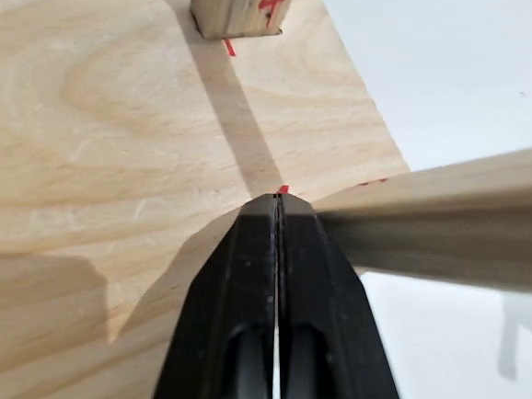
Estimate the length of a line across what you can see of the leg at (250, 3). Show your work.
Physical size ≈ 4.7 cm
Edge pixels: (190, 3), (290, 3)
Size in pixels = 290 − 190 = 100 px
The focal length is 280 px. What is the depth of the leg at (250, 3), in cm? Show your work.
Depth = focal length × physical size / size in pixels = 280 × 4.7 / 100 = 13.2 cm
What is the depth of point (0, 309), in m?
0.08
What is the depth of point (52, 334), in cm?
7.8
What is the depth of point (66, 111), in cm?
9.7
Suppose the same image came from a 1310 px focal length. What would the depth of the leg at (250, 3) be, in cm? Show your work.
Depth = focal length × physical size / size in pixels = 1310 × 4.7 / 100 = 61.6 cm
